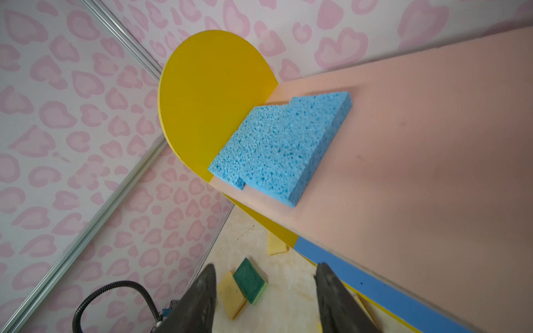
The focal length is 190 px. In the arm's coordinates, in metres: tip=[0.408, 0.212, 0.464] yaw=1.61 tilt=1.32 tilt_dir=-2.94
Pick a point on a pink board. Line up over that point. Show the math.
Pink board: at (415, 202)
Spot straight below the gripper: (302, 296)
Error right in the picture ≈ 0.083 m
Error up in the picture ≈ 0.034 m
Picture right, in the arm's axes = (cos(yaw), sin(yaw)) = (cos(1.61), sin(1.61)) = (-0.039, 0.999)
Picture up, in the arm's axes = (-sin(yaw), cos(yaw)) = (-0.999, -0.039)
Move = error right × picture right + error up × picture up = 0.083 × (-0.039, 0.999) + 0.034 × (-0.999, -0.039) = (-0.037, 0.082) m
Target = tip + move = (0.408, 0.212) + (-0.037, 0.082) = (0.371, 0.294) m
Distance to move = √((-0.037)² + 0.082²) = 0.090 m
Lined up to begin with (within 0.02 m)? 0.090 ≥ 0.02, so no
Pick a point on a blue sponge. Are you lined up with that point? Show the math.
Blue sponge: at (271, 155)
Spot straight below the gripper: (302, 296)
Error right in the picture ≈ -0.007 m
Error up in the picture ≈ 0.117 m
Picture right, in the arm's axes = (cos(yaw), sin(yaw)) = (cos(1.61), sin(1.61)) = (-0.039, 0.999)
Picture up, in the arm's axes = (-sin(yaw), cos(yaw)) = (-0.999, -0.039)
Move = error right × picture right + error up × picture up = -0.007 × (-0.039, 0.999) + 0.117 × (-0.999, -0.039) = (-0.117, -0.012) m
Target = tip + move = (0.408, 0.212) + (-0.117, -0.012) = (0.291, 0.200) m
Distance to move = √((-0.117)² + (-0.012)²) = 0.118 m
Lined up (within 0.02 m)? 0.118 ≥ 0.02, so no
